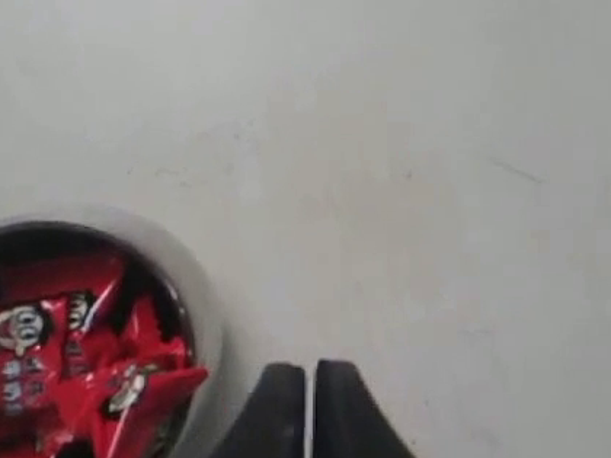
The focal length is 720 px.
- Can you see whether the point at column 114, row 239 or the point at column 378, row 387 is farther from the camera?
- The point at column 378, row 387.
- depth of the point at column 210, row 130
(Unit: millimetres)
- 234mm.
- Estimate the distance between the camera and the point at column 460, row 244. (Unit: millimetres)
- 243mm.
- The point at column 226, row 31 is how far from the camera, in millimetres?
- 235mm.
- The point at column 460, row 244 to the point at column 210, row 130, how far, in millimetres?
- 92mm.
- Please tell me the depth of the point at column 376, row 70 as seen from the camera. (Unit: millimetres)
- 240mm.
